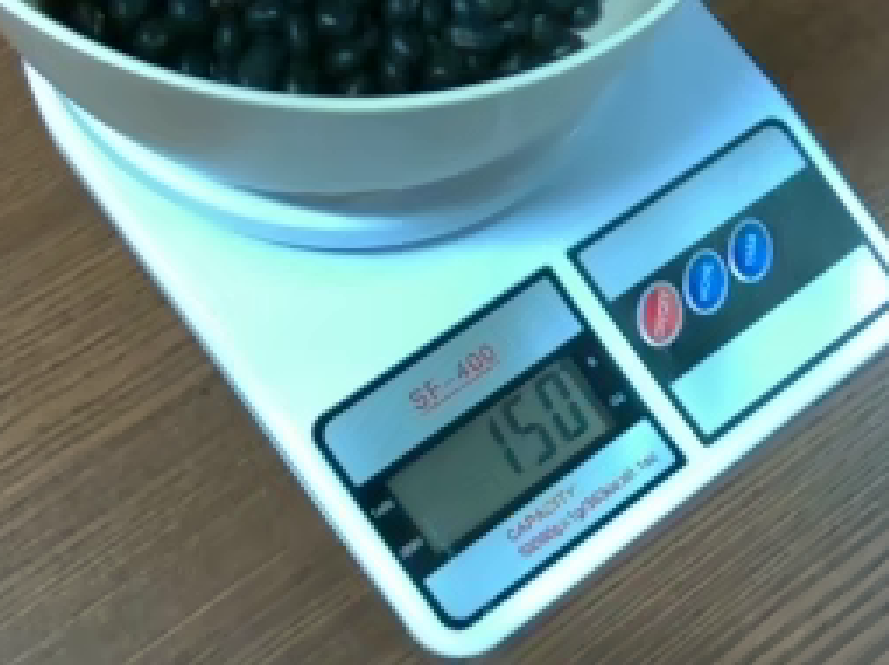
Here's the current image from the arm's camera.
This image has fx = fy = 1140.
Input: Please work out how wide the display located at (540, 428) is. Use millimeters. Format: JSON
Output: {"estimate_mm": 19}
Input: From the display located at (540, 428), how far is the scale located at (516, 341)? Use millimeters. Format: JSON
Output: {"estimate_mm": 21}
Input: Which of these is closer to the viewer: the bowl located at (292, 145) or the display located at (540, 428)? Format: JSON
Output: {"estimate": "bowl"}
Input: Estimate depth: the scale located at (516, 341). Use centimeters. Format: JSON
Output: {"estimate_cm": 25.6}
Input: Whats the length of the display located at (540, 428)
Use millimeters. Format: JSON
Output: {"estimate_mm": 50}
